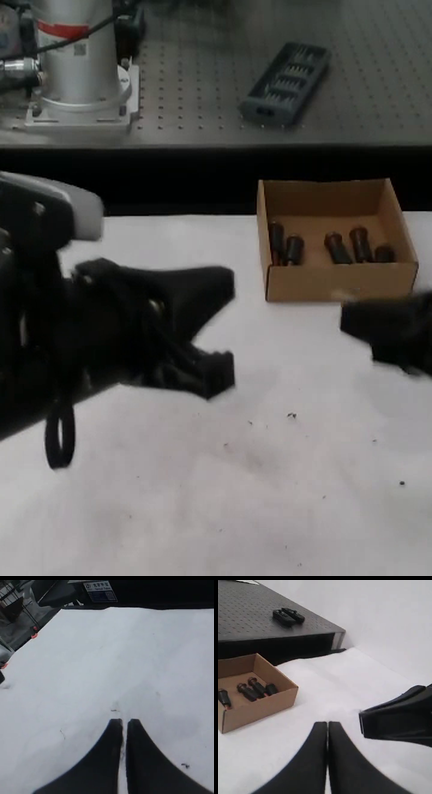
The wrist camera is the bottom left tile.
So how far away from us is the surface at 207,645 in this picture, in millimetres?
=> 350 millimetres
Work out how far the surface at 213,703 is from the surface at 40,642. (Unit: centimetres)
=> 54.7 centimetres
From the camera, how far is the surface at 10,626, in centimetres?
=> 229.4 centimetres
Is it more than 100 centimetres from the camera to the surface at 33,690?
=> No
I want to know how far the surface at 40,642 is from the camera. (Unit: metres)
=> 0.678 metres
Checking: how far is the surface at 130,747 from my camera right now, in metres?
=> 0.094 metres
